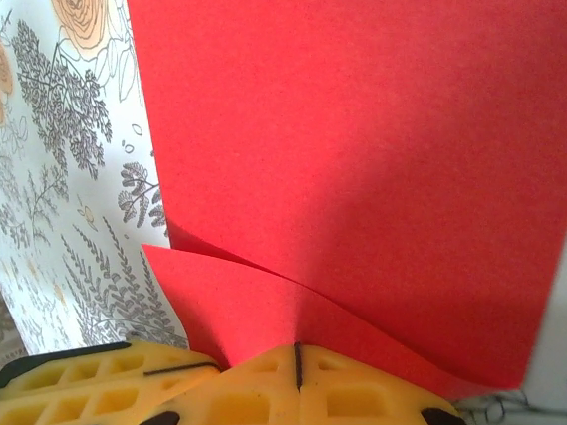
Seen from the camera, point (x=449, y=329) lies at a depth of 62 mm.
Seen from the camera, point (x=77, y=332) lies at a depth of 266 mm.
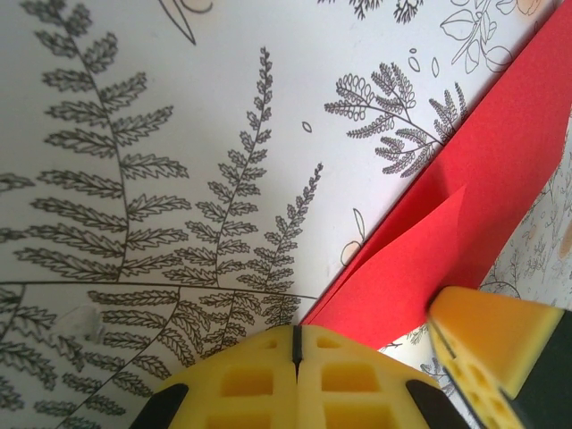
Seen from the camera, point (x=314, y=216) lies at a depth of 86 mm.
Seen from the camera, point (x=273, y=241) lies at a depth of 80 mm.
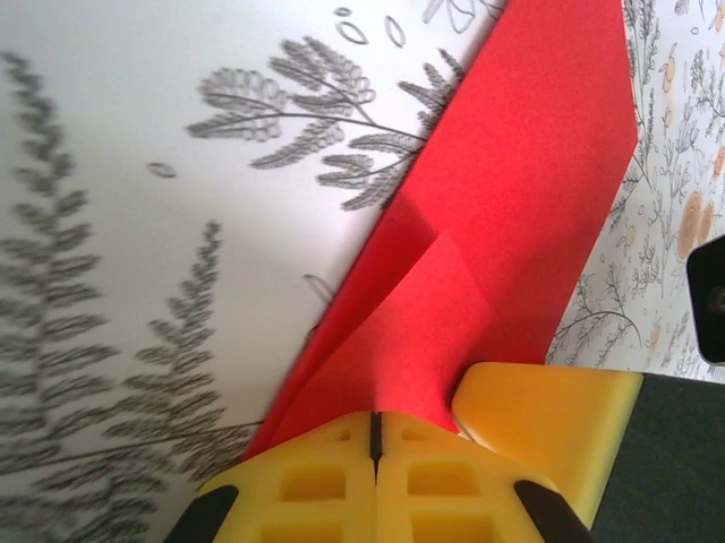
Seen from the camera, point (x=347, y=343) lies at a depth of 86 mm.
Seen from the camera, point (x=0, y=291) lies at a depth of 49 mm.
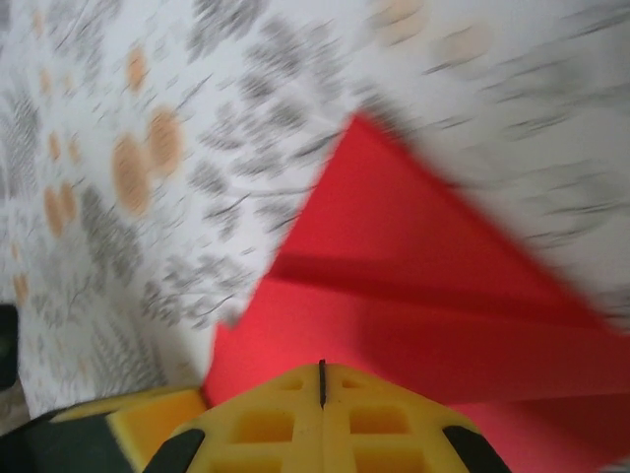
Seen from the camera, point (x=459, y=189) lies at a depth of 89 mm.
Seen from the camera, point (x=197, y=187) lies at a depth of 159 mm.
